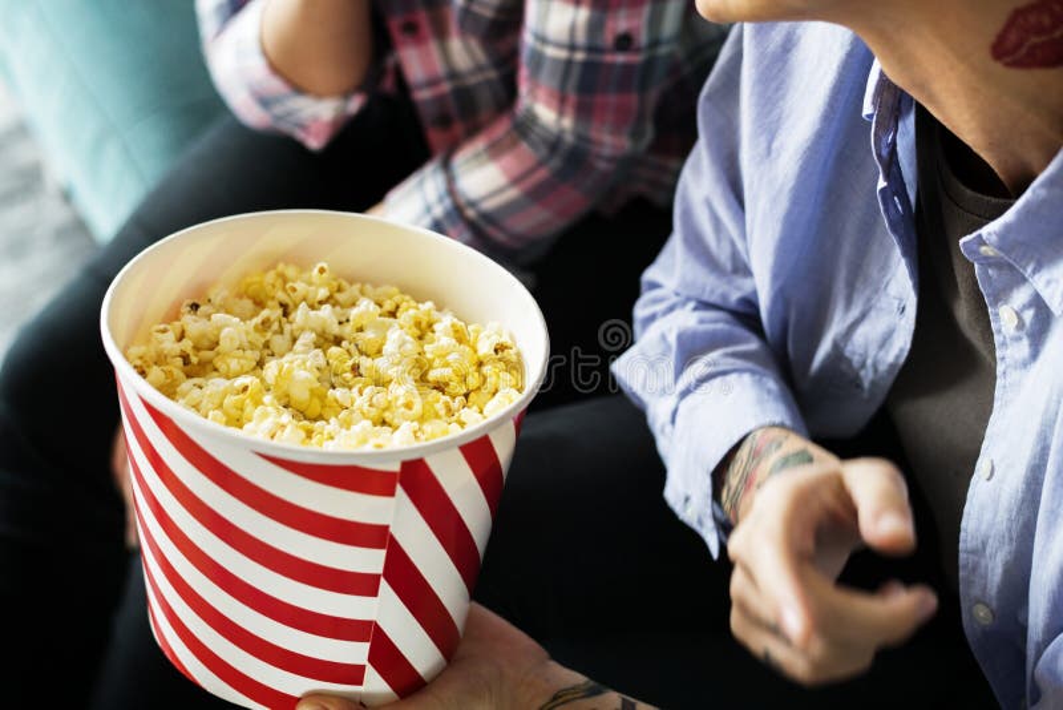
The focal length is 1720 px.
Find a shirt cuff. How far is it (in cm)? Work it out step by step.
Pixel: (714, 442)
Edge pixels: (679, 517), (756, 375)
Size in pixels = sqrt((756 - 679)**2 + (517 - 375)**2) = 162 px
Actual size ~ 8.9 cm
Distance from the camera = focal length * actual size / size in pixels = 1720 * 8.9 / 162 = 94.5 cm
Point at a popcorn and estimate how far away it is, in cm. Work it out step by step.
Pixel: (331, 362)
Edge pixels: (129, 349), (522, 378)
Size in pixels = sqrt((522 - 129)**2 + (378 - 349)**2) = 394 px
Actual size ~ 18.6 cm
Distance from the camera = focal length * actual size / size in pixels = 1720 * 18.6 / 394 = 81.2 cm
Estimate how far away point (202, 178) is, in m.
1.183
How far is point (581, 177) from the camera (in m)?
1.134
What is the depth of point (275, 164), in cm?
120.2
